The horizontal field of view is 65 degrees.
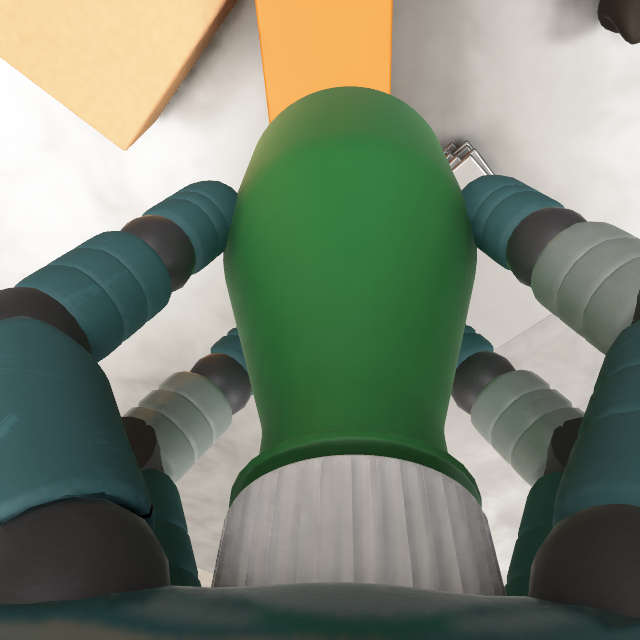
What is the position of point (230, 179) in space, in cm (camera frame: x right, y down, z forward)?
(-6.2, -9.7, 34.5)

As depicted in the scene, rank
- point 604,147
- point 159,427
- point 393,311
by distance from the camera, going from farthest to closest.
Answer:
point 604,147, point 159,427, point 393,311

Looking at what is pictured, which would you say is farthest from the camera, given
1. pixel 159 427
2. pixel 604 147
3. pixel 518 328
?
pixel 518 328

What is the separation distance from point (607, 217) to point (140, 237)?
356mm

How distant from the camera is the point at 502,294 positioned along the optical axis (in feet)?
1.175

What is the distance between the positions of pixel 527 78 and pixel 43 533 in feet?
1.114

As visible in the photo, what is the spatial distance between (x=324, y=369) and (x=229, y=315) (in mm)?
353

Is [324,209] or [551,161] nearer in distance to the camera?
[324,209]

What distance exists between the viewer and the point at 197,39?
0.244 meters

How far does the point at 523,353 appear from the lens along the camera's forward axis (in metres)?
0.432

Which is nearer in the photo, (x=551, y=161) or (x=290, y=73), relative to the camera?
(x=290, y=73)

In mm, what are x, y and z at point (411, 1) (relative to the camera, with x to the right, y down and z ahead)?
(51, -177, 280)

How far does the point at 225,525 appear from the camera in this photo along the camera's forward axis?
0.060 meters

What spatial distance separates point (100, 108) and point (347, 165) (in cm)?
22.4

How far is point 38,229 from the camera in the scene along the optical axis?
372 millimetres

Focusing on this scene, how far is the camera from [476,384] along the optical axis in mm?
114

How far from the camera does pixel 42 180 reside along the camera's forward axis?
349mm

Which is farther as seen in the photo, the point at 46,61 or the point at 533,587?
the point at 46,61

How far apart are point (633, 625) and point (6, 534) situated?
0.051m

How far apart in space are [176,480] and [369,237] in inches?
2.58

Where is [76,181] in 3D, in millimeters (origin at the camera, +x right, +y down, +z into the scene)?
(-169, -96, 349)

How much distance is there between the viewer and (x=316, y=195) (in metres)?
0.092

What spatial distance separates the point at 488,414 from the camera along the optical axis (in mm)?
108
